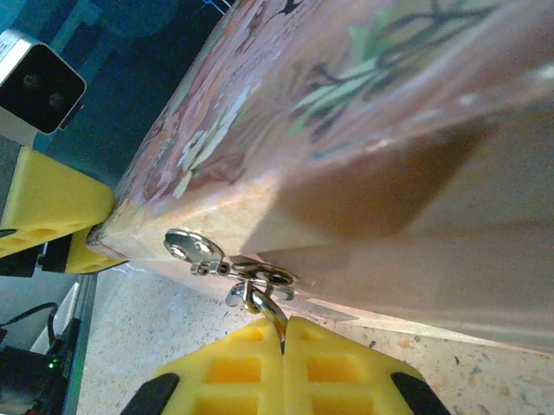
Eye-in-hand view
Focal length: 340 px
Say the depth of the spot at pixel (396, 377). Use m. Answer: I'd estimate 0.06m.
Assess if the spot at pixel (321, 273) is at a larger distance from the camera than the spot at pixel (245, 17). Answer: no
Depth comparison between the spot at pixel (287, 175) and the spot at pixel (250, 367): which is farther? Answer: Probably the spot at pixel (250, 367).
